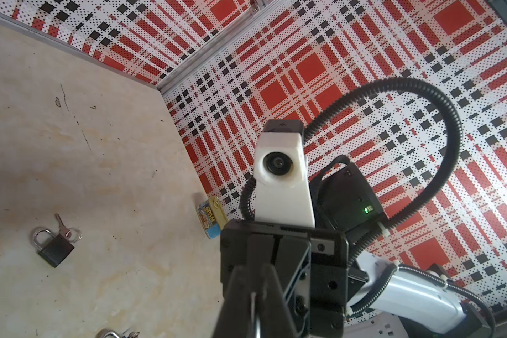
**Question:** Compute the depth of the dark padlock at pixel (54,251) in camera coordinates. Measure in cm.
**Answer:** 32.2 centimetres.

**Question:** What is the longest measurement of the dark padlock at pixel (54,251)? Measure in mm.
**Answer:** 52 millimetres.

